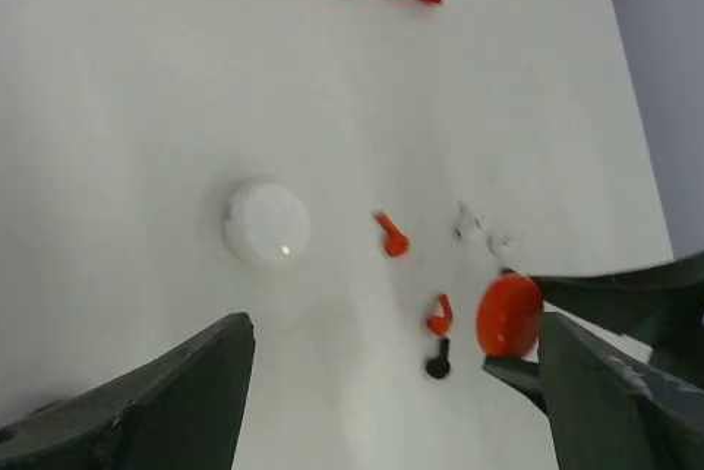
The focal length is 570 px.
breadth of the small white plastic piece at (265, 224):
4.6 cm
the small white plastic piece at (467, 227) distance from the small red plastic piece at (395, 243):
8.2 cm
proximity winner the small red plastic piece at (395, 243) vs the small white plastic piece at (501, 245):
the small red plastic piece
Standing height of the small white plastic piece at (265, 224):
2.0 cm
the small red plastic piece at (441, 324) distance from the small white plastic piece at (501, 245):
10.8 cm
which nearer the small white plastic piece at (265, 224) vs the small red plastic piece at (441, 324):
the small white plastic piece
